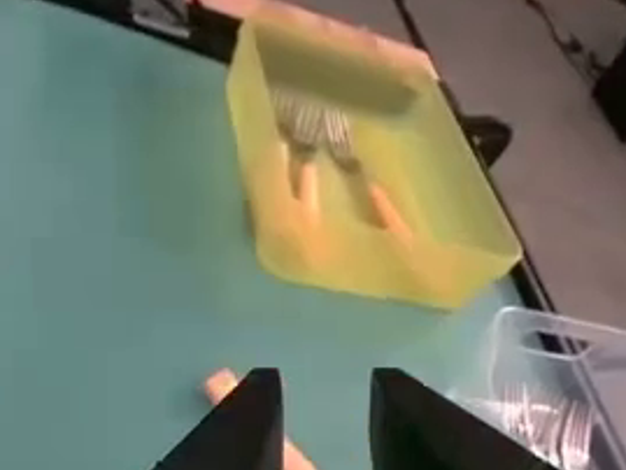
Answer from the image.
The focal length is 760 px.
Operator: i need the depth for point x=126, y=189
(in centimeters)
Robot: Approx. 50.9cm.
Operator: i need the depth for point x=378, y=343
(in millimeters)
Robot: Approx. 511mm.
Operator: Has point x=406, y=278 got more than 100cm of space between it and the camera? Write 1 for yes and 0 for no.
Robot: 0
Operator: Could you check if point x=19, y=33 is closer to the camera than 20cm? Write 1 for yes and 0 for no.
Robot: 0
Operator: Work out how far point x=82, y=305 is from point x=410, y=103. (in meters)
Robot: Approx. 0.416m.
